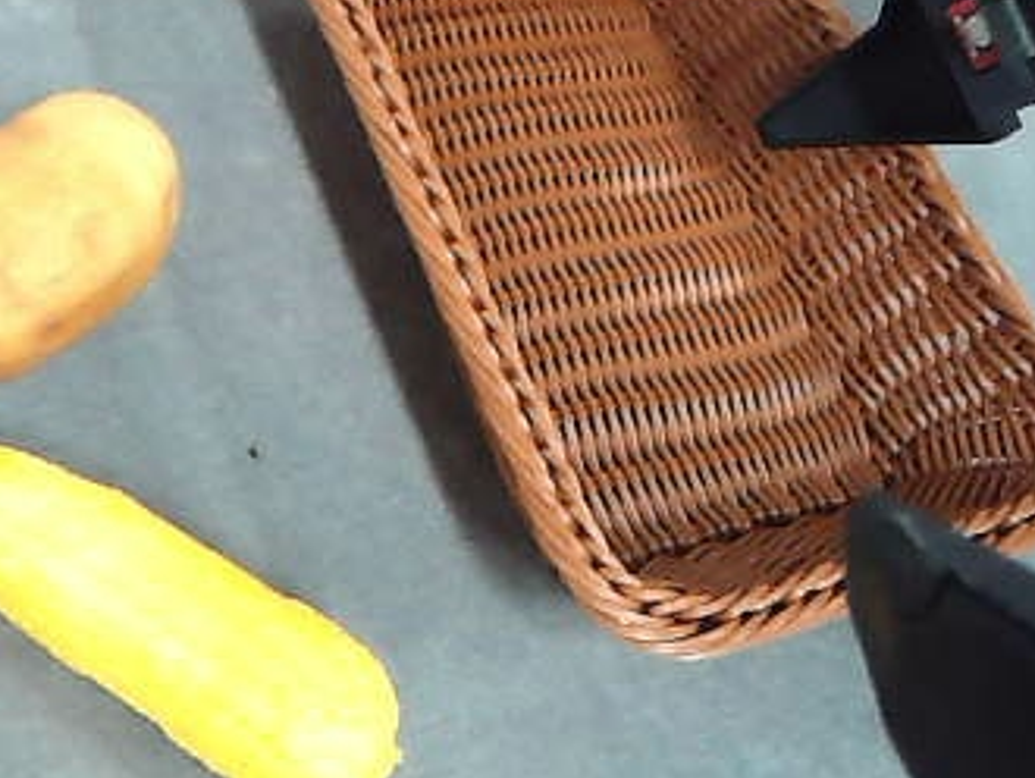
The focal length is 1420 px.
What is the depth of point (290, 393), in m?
0.43
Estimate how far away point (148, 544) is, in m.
0.35
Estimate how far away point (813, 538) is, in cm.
41.7
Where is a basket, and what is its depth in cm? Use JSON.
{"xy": [719, 337], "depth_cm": 47.9}
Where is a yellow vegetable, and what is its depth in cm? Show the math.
Pixel: (255, 679)
Endpoints: (110, 688), (212, 549)
Size in the image = √((212 - 110)² + (688 - 549)²) = 172 px
Physical size ≈ 4.0 cm
Distance from the camera = focal length · physical size / size in the image = 1420 · 4.0 / 172 = 33.0 cm
